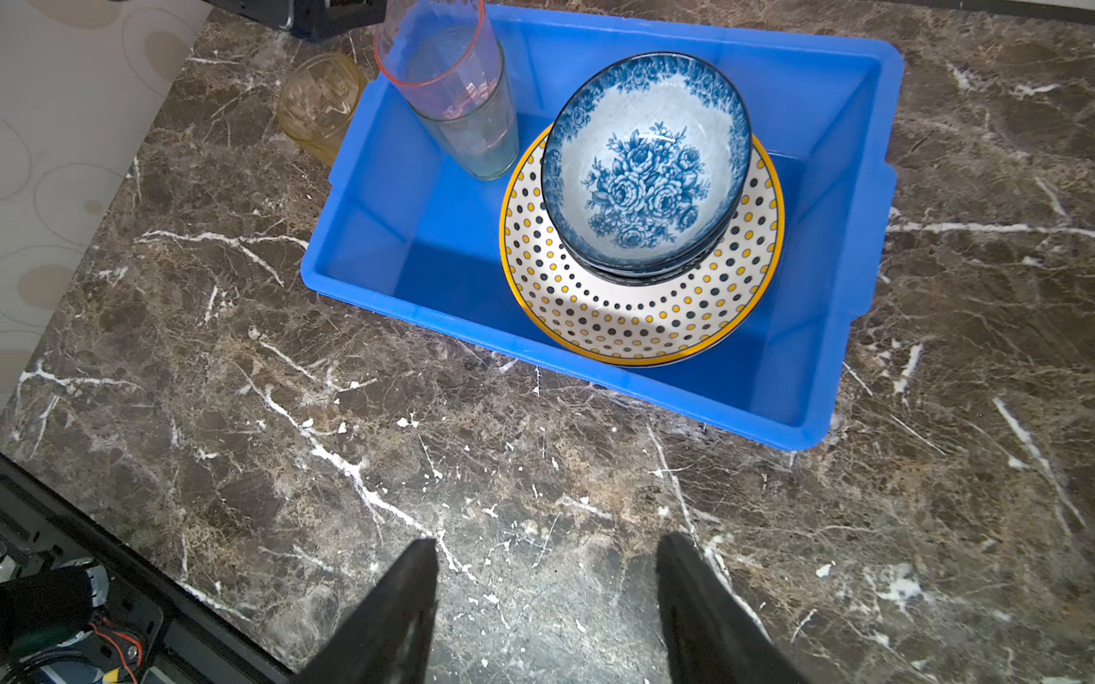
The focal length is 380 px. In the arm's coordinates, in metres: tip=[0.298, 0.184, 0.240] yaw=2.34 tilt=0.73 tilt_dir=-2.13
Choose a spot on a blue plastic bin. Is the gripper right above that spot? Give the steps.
Blue plastic bin: at (366, 237)
Where the gripper would land: (602, 472)
Offset right in the image ≈ -0.189 m
Offset up in the image ≈ 0.182 m
Image right, in the arm's axes = (cos(yaw), sin(yaw)) = (cos(2.34), sin(2.34)) = (-0.696, 0.718)
Image up, in the arm's axes = (-sin(yaw), cos(yaw)) = (-0.718, -0.696)
Move = offset right × image right + offset up × image up = -0.189 × (-0.696, 0.718) + 0.182 × (-0.718, -0.696) = (0.001, -0.262) m
Goal = tip + move = (0.298, 0.184) + (0.001, -0.262) = (0.299, -0.078) m
Length of the move = √(0.001² + (-0.262)²) = 0.262 m
Lined up (within 0.02 m)? 0.262 ≥ 0.02, so no
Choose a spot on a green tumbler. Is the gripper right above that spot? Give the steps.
Green tumbler: at (479, 141)
Where the gripper would land: (602, 472)
Offset right in the image ≈ -0.088 m
Offset up in the image ≈ 0.251 m
Image right, in the arm's axes = (cos(yaw), sin(yaw)) = (cos(2.34), sin(2.34)) = (-0.696, 0.718)
Image up, in the arm's axes = (-sin(yaw), cos(yaw)) = (-0.718, -0.696)
Move = offset right × image right + offset up × image up = -0.088 × (-0.696, 0.718) + 0.251 × (-0.718, -0.696) = (-0.119, -0.238) m
Goal = tip + move = (0.298, 0.184) + (-0.119, -0.238) = (0.179, -0.054) m
Length of the move = √((-0.119)² + (-0.238)²) = 0.266 m
Lined up (within 0.02 m)? 0.266 ≥ 0.02, so no
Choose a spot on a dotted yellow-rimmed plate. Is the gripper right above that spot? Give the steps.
Dotted yellow-rimmed plate: at (640, 320)
Where the gripper would land: (602, 472)
Offset right in the image ≈ 0.035 m
Offset up in the image ≈ 0.108 m
Image right, in the arm's axes = (cos(yaw), sin(yaw)) = (cos(2.34), sin(2.34)) = (-0.696, 0.718)
Image up, in the arm's axes = (-sin(yaw), cos(yaw)) = (-0.718, -0.696)
Move = offset right × image right + offset up × image up = 0.035 × (-0.696, 0.718) + 0.108 × (-0.718, -0.696) = (-0.102, -0.050) m
Goal = tip + move = (0.298, 0.184) + (-0.102, -0.050) = (0.196, 0.134) m
Length of the move = √((-0.102)² + (-0.050)²) = 0.114 m
Lined up (within 0.02 m)? 0.114 ≥ 0.02, so no
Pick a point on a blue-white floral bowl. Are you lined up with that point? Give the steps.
Blue-white floral bowl: at (646, 171)
Where the gripper would land: (602, 472)
Offset right in the image ≈ 0.042 m
Offset up in the image ≈ 0.193 m
Image right, in the arm's axes = (cos(yaw), sin(yaw)) = (cos(2.34), sin(2.34)) = (-0.696, 0.718)
Image up, in the arm's axes = (-sin(yaw), cos(yaw)) = (-0.718, -0.696)
Move = offset right × image right + offset up × image up = 0.042 × (-0.696, 0.718) + 0.193 × (-0.718, -0.696) = (-0.168, -0.104) m
Goal = tip + move = (0.298, 0.184) + (-0.168, -0.104) = (0.130, 0.080) m
Length of the move = √((-0.168)² + (-0.104)²) = 0.198 m
Lined up (within 0.02 m)? 0.198 ≥ 0.02, so no
